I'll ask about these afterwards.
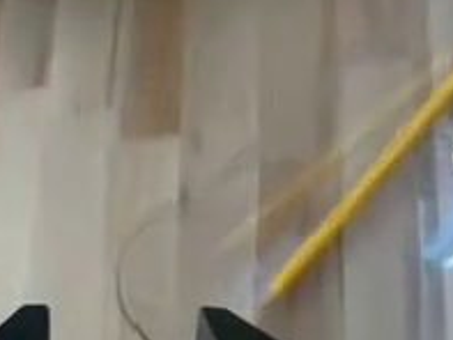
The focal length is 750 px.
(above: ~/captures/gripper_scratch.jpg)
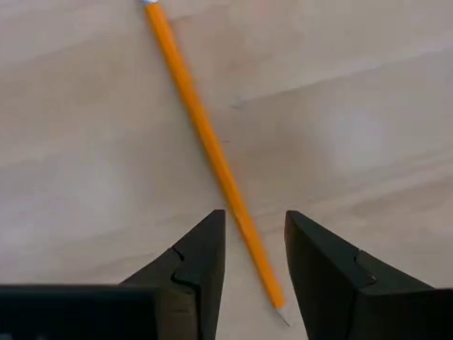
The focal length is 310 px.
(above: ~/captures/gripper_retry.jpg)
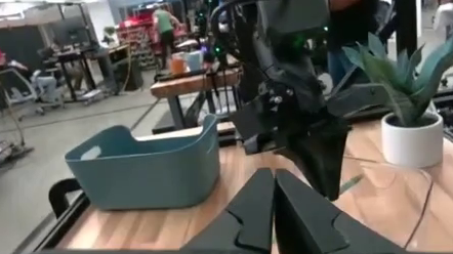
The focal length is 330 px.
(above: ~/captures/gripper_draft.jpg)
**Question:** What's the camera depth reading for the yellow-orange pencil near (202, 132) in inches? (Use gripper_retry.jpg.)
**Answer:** Around 5.9 in.

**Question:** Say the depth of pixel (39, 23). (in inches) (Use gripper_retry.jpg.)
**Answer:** Pixel (39, 23) sits about 5.6 in away.

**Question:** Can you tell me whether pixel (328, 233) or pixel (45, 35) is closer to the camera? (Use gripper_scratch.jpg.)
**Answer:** Pixel (328, 233) is nearer the lens.

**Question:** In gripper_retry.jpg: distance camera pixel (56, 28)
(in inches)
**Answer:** Pixel (56, 28) sits about 5.6 in away.

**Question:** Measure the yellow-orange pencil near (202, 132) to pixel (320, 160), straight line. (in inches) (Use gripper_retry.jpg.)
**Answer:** It's about 2.4 in.

